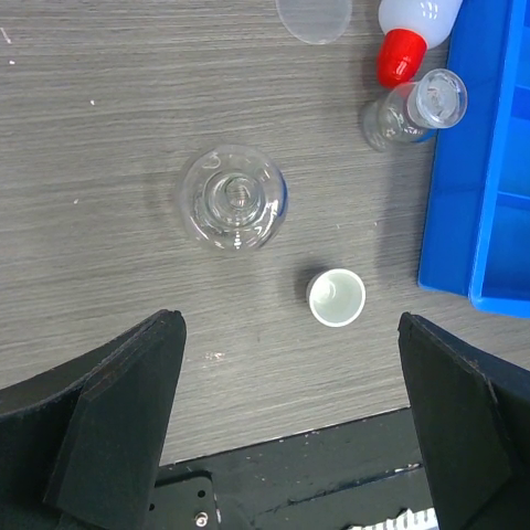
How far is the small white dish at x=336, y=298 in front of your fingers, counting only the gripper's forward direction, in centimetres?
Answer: Approximately 12.2 centimetres.
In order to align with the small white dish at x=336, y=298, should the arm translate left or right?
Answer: Right.
